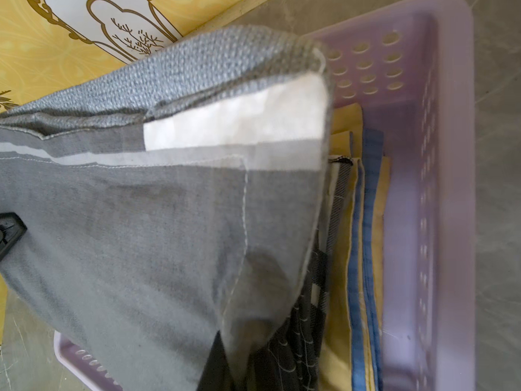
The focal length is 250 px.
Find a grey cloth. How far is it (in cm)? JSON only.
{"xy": [163, 251], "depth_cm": 10.9}
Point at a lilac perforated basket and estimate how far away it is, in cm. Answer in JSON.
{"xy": [399, 55], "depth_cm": 14.4}
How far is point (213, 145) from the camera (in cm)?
8.3
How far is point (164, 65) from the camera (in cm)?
9.0
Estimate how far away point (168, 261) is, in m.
0.11
